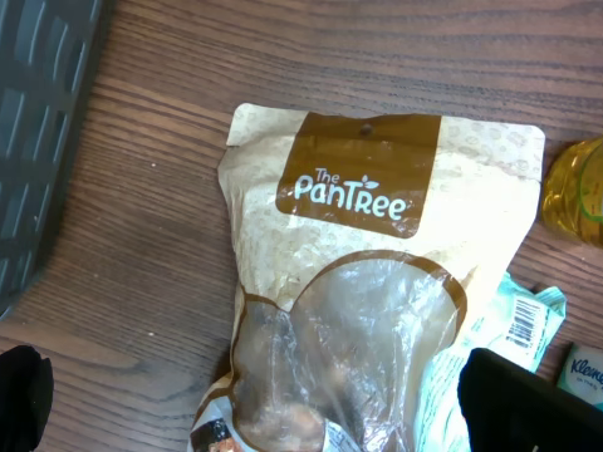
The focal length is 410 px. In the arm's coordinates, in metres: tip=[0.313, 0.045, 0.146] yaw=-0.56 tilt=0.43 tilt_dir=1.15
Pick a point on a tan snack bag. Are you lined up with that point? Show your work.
Tan snack bag: pixel (381, 202)
Where the gripper would land: (254, 287)
Gap right in the image ≈ 0.061 m
Gap up in the image ≈ 0.043 m
Image right, in the arm's axes = (cos(yaw), sin(yaw)) = (cos(-0.56), sin(-0.56)) = (0.847, -0.531)
Image up, in the arm's axes = (-sin(yaw), cos(yaw)) = (0.531, 0.847)
Move = gap right × image right + gap up × image up = 0.061 × (0.847, -0.531) + 0.043 × (0.531, 0.847) = (0.074, 0.004) m
New position = tip + move = (0.313, 0.045) + (0.074, 0.004) = (0.387, 0.049) m
Length of the move = √(0.074² + 0.004²) = 0.074 m
Lined up (within 0.02 m)? 0.074 ≥ 0.02, so no
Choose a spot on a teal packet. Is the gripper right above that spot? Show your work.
Teal packet: pixel (514, 327)
Where the gripper would land: (254, 287)
Gap right in the image ≈ 0.138 m
Gap up in the image ≈ -0.022 m
Image right, in the arm's axes = (cos(yaw), sin(yaw)) = (cos(-0.56), sin(-0.56)) = (0.847, -0.531)
Image up, in the arm's axes = (-sin(yaw), cos(yaw)) = (0.531, 0.847)
Move = gap right × image right + gap up × image up = 0.138 × (0.847, -0.531) + (-0.022) × (0.531, 0.847) = (0.105, -0.092) m
New position = tip + move = (0.313, 0.045) + (0.105, -0.092) = (0.418, -0.047) m
Length of the move = √(0.105² + (-0.092)²) = 0.140 m
Lined up (within 0.02 m)? 0.140 ≥ 0.02, so no
